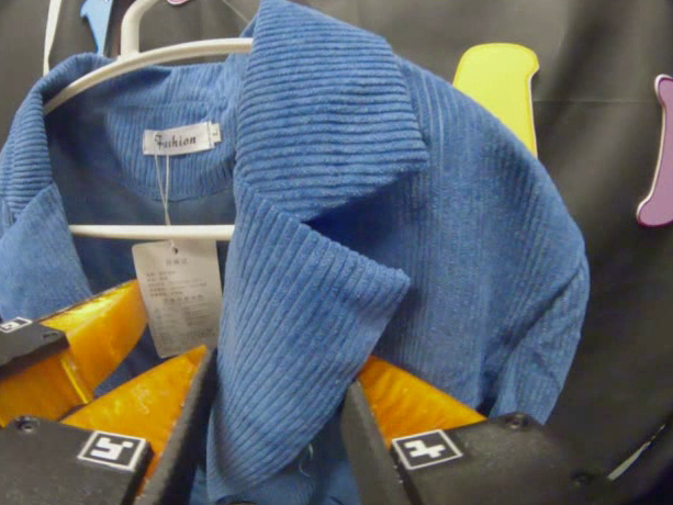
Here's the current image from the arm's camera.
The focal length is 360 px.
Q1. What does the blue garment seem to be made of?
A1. Ribbed corduroy fabric

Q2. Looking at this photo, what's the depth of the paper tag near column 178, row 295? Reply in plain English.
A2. The distance from the camera to the paper tag near column 178, row 295 is 7.5 inches.

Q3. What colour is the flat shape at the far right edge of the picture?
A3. Purple with a pale edge

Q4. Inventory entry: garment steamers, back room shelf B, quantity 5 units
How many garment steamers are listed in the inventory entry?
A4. The entry lists 5 units.

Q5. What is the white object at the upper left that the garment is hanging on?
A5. It is a clothes hanger.

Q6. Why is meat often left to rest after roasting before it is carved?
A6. Resting helps the meat keep more of its juices when it is cut.

